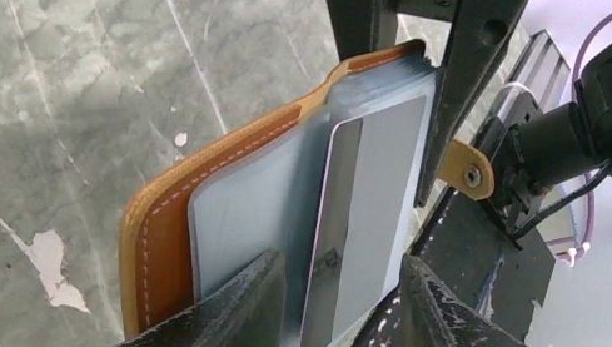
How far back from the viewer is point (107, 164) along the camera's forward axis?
0.23 meters

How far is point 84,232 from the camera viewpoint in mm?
215

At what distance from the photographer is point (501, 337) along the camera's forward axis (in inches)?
3.36

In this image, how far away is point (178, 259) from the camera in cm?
11.1

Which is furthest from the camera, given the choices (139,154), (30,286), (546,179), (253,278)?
(546,179)

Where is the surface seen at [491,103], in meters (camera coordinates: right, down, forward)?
(0.177, -0.067, 0.502)

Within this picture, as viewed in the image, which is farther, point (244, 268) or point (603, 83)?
point (603, 83)

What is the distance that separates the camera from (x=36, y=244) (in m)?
0.20

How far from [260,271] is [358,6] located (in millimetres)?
94

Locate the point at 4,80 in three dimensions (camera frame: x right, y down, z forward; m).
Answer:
(-0.113, -0.035, 0.219)

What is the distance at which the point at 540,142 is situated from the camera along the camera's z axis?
1.454 ft

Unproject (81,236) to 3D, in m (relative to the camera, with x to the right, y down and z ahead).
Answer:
(-0.084, 0.024, 0.213)

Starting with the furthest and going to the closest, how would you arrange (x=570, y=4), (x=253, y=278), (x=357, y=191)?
(x=570, y=4) > (x=357, y=191) > (x=253, y=278)

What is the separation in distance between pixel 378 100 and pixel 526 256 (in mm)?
325

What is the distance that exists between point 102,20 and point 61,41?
24mm

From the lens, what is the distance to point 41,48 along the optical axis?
9.19 inches

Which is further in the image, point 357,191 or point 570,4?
point 570,4

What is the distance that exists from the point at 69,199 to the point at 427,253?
0.22 metres

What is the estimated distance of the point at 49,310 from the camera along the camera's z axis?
0.20 meters

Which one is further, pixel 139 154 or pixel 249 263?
pixel 139 154

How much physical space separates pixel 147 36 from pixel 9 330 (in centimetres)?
14.6

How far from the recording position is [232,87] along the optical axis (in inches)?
11.51

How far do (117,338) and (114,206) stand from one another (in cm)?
5.3
